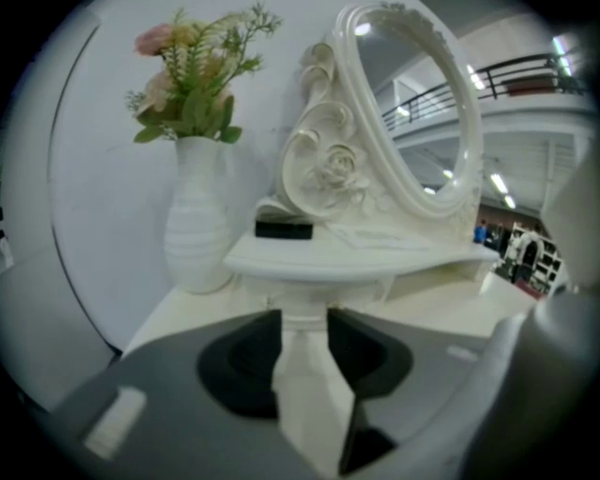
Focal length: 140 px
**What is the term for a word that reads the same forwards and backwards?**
A palindrome.

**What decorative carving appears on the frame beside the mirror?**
The frame features a carved rose accompanied by scrolling, curved ornamentation.

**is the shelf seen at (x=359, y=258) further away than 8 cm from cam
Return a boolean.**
True

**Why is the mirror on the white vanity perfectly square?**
The mirror is not square; it is oval in shape.

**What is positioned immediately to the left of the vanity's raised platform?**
A white vase holding a floral arrangement stands to the left of the raised platform.

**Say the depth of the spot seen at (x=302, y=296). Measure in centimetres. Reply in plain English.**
Relative to the camera, the spot seen at (x=302, y=296) sits at a depth of 12.7 cm.

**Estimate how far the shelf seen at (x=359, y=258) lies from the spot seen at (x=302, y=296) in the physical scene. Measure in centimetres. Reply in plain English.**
The estimated distance from the shelf seen at (x=359, y=258) to the spot seen at (x=302, y=296) is 6.3 cm.

